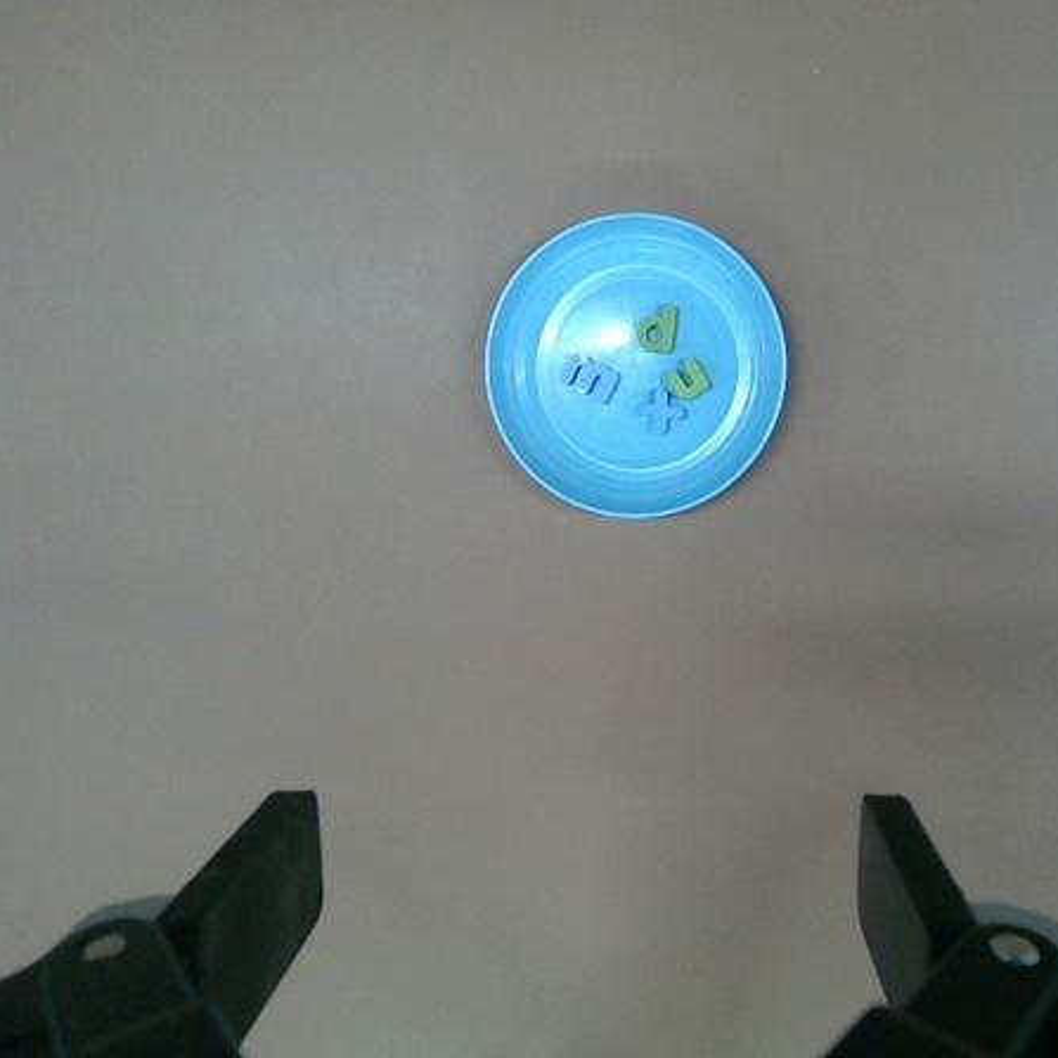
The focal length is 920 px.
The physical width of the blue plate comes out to 20.0 centimeters.
